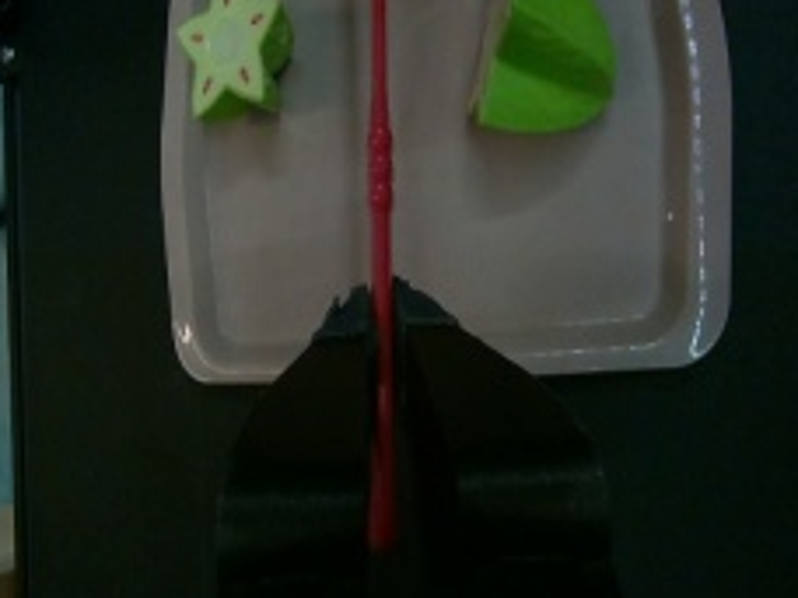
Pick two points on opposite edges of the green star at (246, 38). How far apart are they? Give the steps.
True span ≈ 4.4 cm
Edges: (188, 48), (291, 31)
Span in pixels = √((291 - 188)² + (48 - 31)²) = 104 px
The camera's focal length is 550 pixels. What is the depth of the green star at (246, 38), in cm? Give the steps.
Distance from the camera = focal length × true span / span in pixels = 550 × 4.4 / 104 = 23.3 cm
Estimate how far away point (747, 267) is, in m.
0.19
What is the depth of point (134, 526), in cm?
25.3
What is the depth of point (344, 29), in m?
0.24
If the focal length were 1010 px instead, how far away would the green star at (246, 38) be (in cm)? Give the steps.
Distance from the camera = focal length × true span / span in pixels = 1010 × 4.4 / 104 = 42.7 cm
